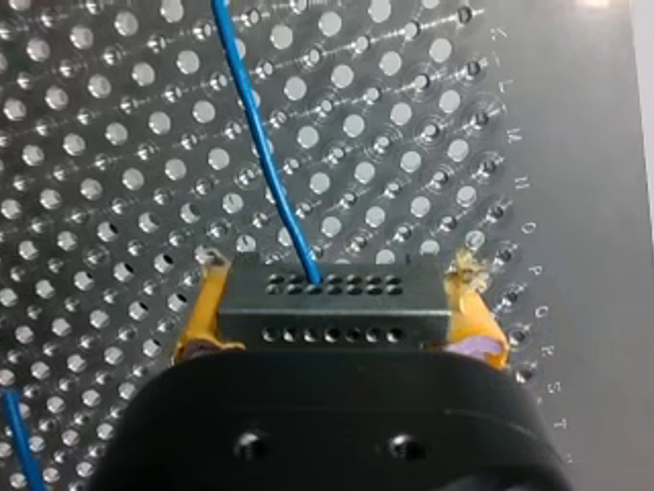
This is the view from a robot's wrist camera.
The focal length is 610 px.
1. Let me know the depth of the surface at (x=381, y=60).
Roughly 24.7 cm.
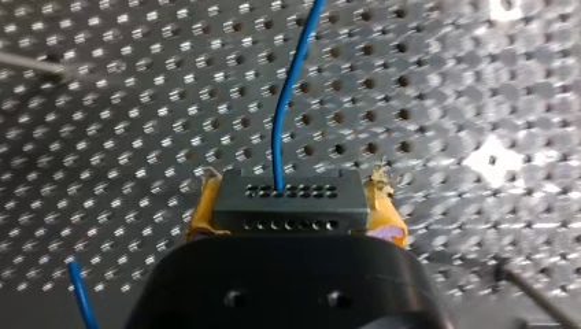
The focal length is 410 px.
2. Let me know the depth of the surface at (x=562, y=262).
Roughly 24.8 cm.
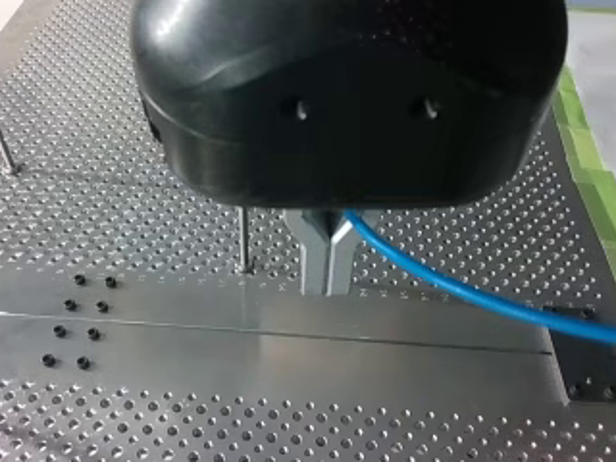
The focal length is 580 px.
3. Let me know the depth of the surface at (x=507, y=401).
Roughly 50.5 cm.
